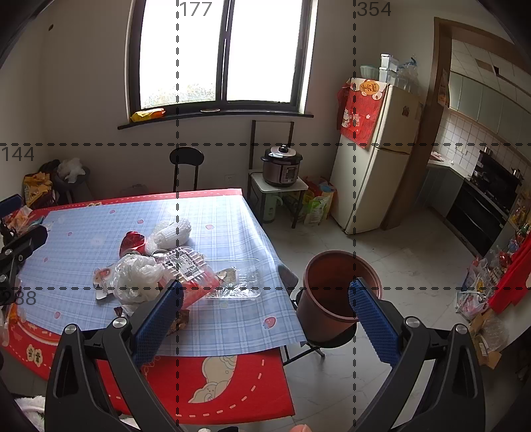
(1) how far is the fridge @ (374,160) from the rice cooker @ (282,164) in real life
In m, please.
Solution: 0.71 meters.
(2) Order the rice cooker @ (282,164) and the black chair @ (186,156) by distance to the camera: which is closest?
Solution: The black chair.
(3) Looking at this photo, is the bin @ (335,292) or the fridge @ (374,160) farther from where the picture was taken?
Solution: The fridge.
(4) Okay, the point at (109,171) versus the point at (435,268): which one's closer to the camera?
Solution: The point at (109,171).
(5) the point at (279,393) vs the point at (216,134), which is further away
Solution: The point at (216,134).
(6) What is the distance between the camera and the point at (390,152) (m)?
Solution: 1.32 meters.
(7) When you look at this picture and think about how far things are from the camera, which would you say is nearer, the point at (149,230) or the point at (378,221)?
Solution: The point at (149,230).
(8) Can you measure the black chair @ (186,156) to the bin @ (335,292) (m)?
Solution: 1.11 meters.
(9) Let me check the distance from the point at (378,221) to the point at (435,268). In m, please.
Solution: 0.86 meters.
